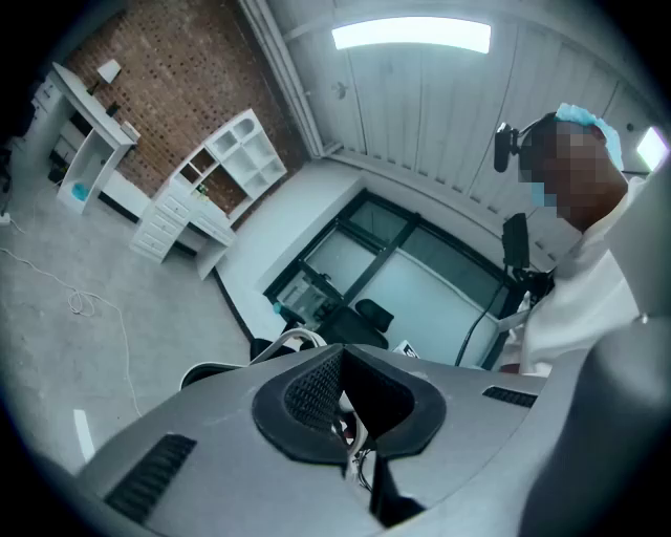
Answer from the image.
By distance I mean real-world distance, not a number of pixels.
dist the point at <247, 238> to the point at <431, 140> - 2.687 metres
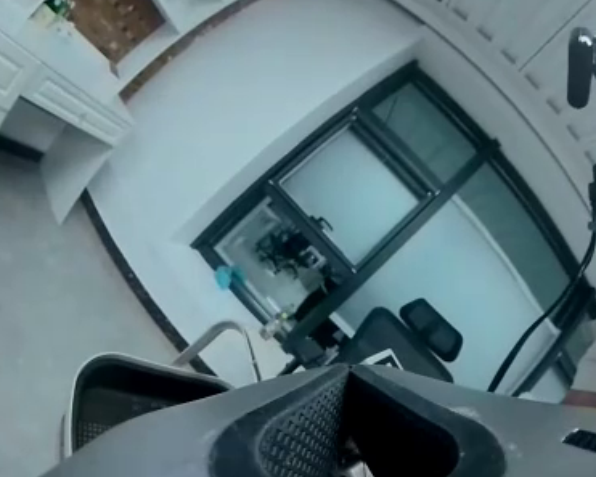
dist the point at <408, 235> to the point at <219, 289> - 1.280 metres
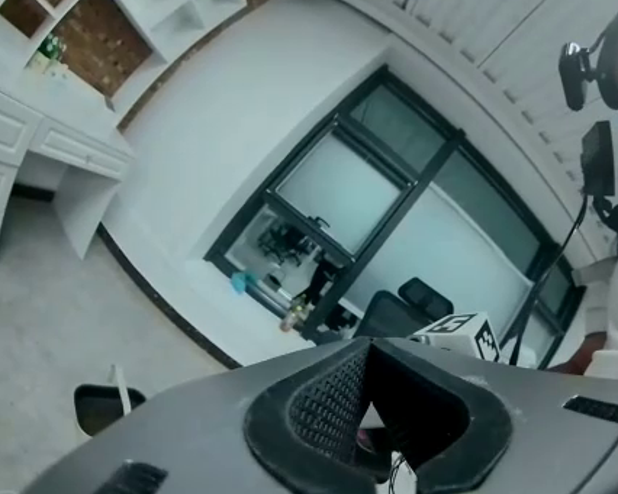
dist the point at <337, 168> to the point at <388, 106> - 0.816 metres
